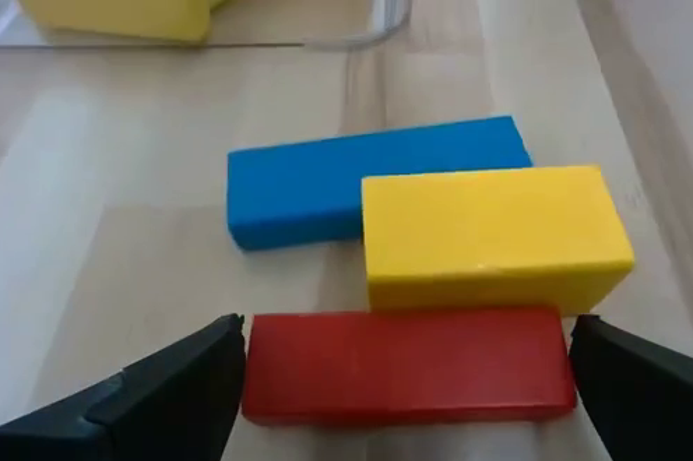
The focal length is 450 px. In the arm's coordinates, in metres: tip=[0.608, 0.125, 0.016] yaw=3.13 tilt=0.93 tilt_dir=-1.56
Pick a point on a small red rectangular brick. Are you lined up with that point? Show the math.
Small red rectangular brick: at (407, 366)
Spot straight below the gripper: (411, 334)
Offset right in the image ≈ -0.002 m
Offset up in the image ≈ -0.009 m
Image right, in the arm's axes = (cos(yaw), sin(yaw)) = (cos(3.13), sin(3.13)) = (-1.000, 0.012)
Image up, in the arm's axes = (-sin(yaw), cos(yaw)) = (-0.012, -1.000)
Move = offset right · image right + offset up · image up = -0.002 · (-1.000, 0.012) + (-0.009) · (-0.012, -1.000) = (0.002, 0.009) m
Goal = tip + move = (0.608, 0.125) + (0.002, 0.009) = (0.610, 0.134) m
Distance to move = √(0.002² + 0.009²) = 0.009 m
Lined up (within 0.02 m)? 0.009 < 0.02, so yes
